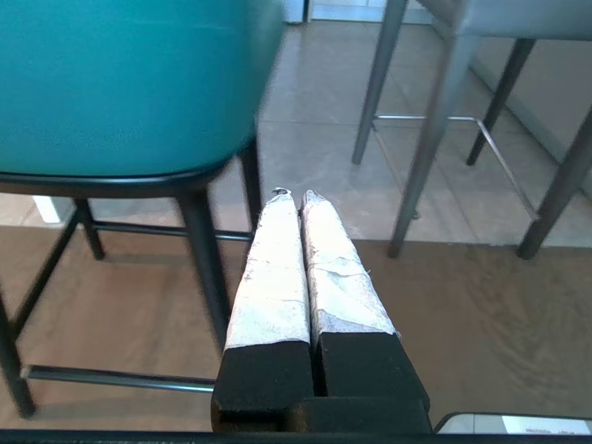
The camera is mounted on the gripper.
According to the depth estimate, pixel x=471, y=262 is 105.1 cm from the camera.
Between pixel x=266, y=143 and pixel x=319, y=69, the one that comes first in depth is pixel x=266, y=143.
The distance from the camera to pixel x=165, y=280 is 91.3 cm.
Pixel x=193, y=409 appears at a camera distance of 72.1 cm.
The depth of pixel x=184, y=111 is 27.6 cm.
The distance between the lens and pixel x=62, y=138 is 26.9 cm.
